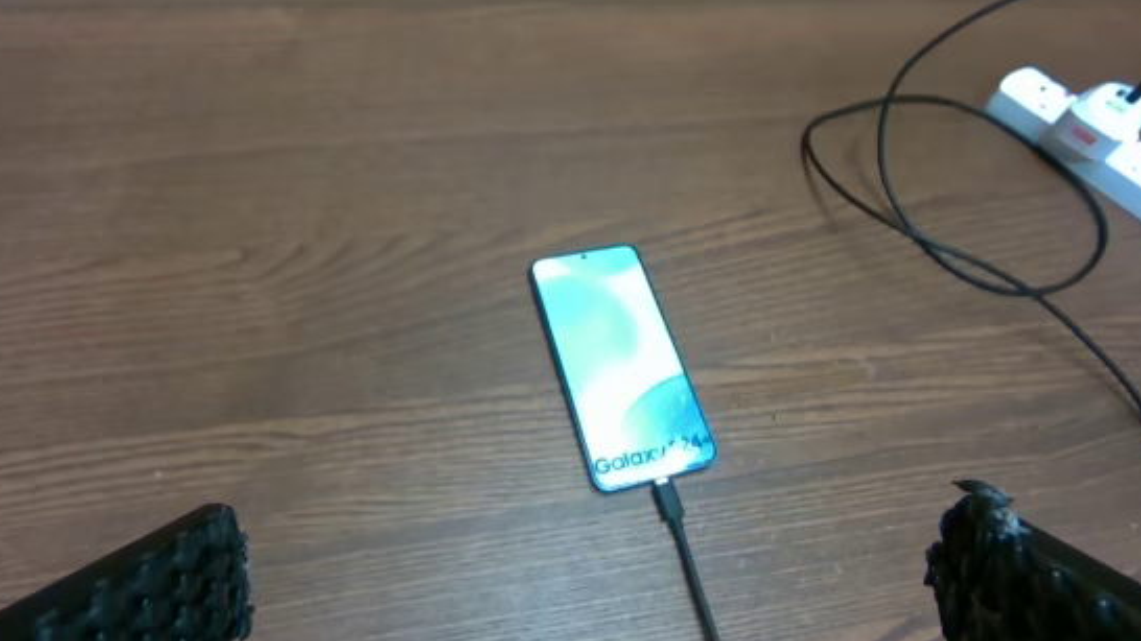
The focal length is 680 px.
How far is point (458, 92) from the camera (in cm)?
53.6
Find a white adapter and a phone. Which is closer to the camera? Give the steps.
White adapter: pixel (1083, 126), depth ≈ 53.4 cm
Phone: pixel (646, 439), depth ≈ 39.1 cm
Depths: 39.1 < 53.4
Answer: phone
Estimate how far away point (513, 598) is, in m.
0.345
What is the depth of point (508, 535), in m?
0.361
